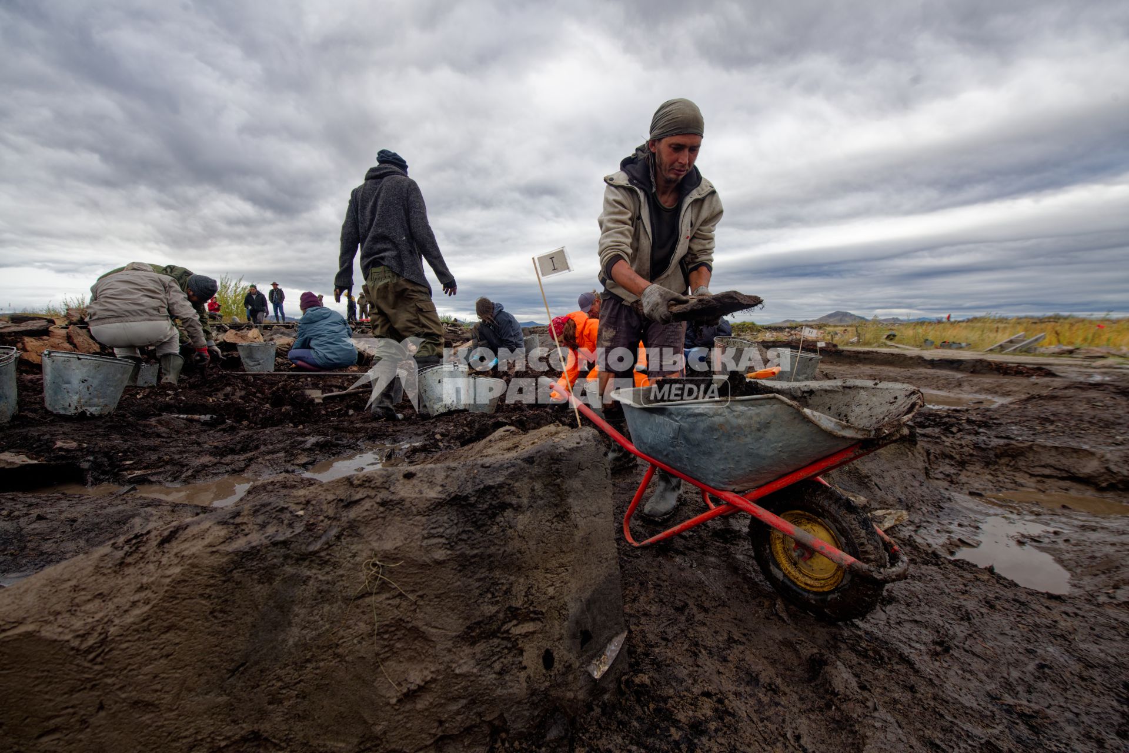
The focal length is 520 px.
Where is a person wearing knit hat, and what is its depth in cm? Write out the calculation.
Location: (654, 262)
Edge pixels: (644, 513), (671, 99)
Size in the image = √((671 - 644)² + (513 - 99)²) = 415 px
Actual size ≈ 151.4 cm
Distance = focal length · actual size / size in the image = 520 · 151.4 / 415 = 189.7 cm
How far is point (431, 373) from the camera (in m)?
3.013
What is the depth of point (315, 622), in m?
0.938
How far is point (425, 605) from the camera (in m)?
0.993
